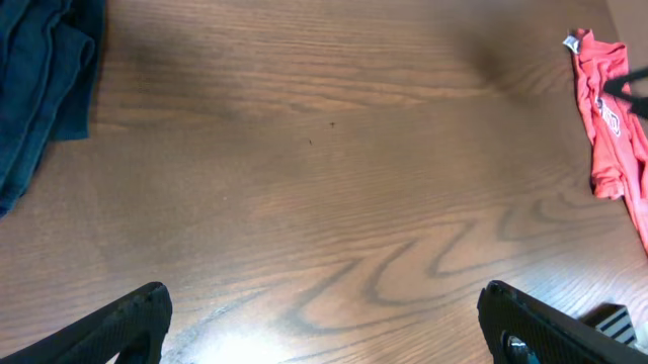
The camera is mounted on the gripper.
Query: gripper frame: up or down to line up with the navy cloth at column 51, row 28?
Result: up
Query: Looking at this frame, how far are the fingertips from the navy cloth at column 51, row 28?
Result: 29.3 cm
